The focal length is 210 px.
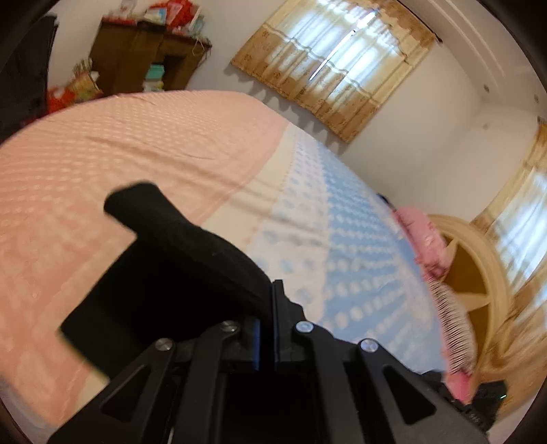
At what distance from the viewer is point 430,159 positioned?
6.161ft

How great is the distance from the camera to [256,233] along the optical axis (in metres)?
0.33

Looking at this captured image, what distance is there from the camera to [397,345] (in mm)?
366

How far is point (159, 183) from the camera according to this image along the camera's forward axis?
0.25 m

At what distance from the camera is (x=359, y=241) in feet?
1.90

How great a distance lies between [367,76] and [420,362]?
7.793ft

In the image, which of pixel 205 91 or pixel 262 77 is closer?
pixel 205 91

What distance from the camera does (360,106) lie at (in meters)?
1.74

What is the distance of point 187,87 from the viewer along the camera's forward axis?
74.72 inches

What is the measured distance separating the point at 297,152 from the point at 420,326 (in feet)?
2.65

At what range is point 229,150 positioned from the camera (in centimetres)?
45.5

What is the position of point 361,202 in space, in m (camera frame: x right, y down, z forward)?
(0.462, -0.151, 0.945)

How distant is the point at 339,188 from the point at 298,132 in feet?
1.77

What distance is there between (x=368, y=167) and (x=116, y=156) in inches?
97.27

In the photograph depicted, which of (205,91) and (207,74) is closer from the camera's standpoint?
(205,91)

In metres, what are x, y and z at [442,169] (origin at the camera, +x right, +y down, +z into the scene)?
(2.016, -0.728, 1.696)

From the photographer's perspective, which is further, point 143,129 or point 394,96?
point 394,96
